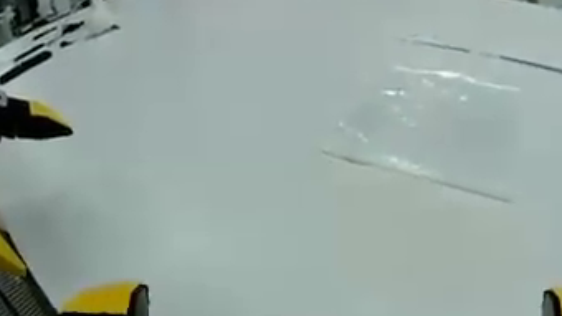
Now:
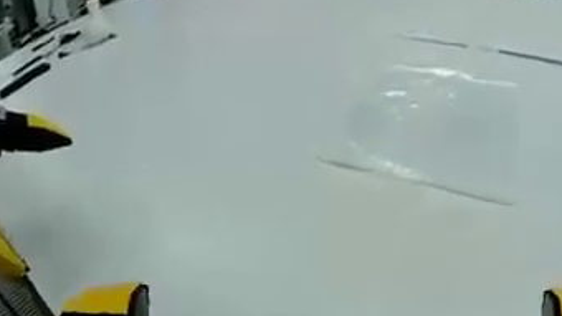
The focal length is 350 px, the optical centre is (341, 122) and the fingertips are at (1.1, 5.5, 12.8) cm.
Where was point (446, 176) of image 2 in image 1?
[448, 172]
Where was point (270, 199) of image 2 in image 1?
[273, 191]
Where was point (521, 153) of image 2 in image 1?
[522, 154]
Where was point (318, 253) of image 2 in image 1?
[321, 245]
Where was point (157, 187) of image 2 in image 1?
[159, 178]
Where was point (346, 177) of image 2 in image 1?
[349, 172]
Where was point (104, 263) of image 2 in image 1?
[102, 253]
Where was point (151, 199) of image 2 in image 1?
[152, 190]
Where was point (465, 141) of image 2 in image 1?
[467, 141]
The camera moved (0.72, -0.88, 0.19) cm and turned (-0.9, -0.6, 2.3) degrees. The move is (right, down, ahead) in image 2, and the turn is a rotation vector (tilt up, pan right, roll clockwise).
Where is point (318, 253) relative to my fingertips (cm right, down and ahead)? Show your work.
Match in image 1: (321, 245)
Lens distortion: too large to triangulate
Depth by eye ≈ 21.8 cm
Right of the camera ≈ -1.6 cm
Down from the camera ≈ 8.6 cm
Offset = (right, down, depth) − fingertips = (-1.6, 8.6, 21.8) − (1.1, 5.5, 12.8) = (-2.7, 3.1, 9.0) cm
Between the fingers? no
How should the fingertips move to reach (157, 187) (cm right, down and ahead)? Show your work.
Match in image 1: (159, 178)
Lens distortion: too large to triangulate
Depth by eye ≈ 27.7 cm
Right of the camera ≈ -16.4 cm
Down from the camera ≈ 5.8 cm
Offset = (right, down, depth) − fingertips = (-16.4, 5.8, 27.7) − (1.1, 5.5, 12.8) = (-17.5, 0.3, 14.9) cm
Between the fingers? no
